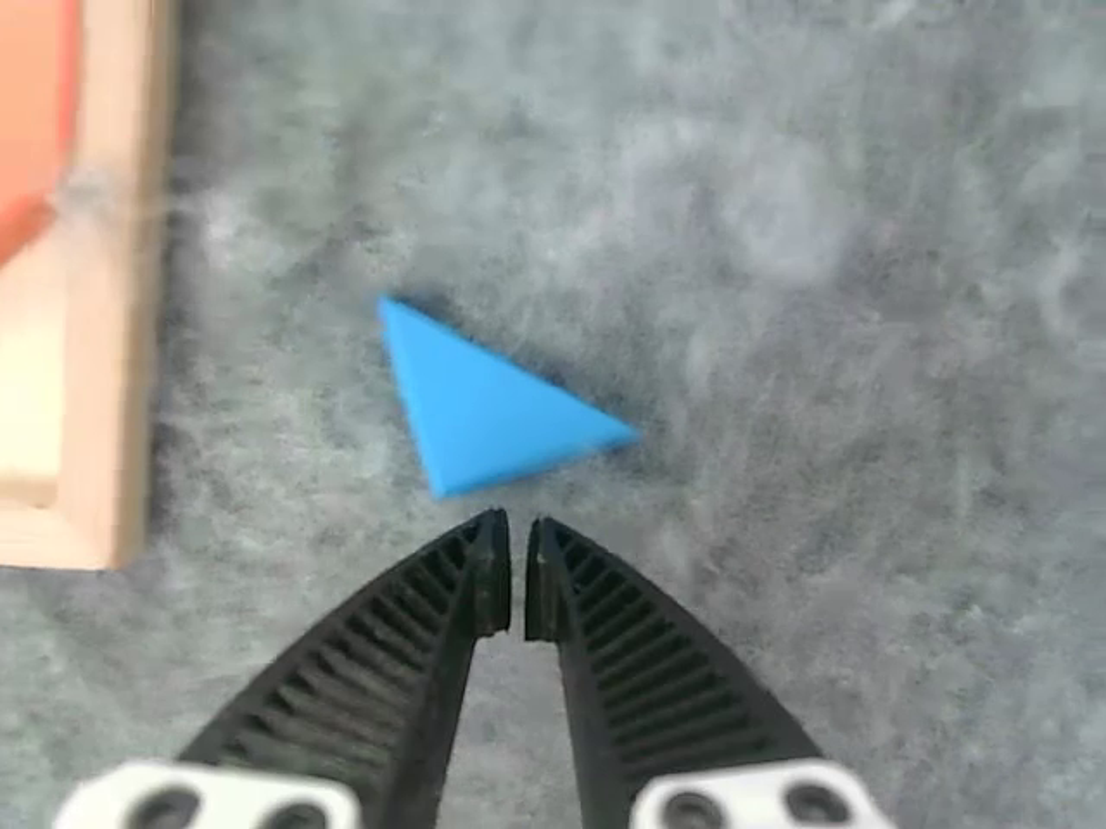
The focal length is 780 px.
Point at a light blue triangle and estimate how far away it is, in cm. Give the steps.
Position in the image: (486, 417)
Opposite edges: (437, 497), (511, 362)
Size in the image = √((511 - 437)² + (497 - 362)²) = 154 px
Real size ≈ 2.4 cm
Distance from the camera = focal length · real size / size in the image = 780 · 2.4 / 154 = 12.2 cm
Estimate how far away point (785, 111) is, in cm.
12.8
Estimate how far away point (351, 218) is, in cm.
12.7
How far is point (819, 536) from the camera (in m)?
0.137
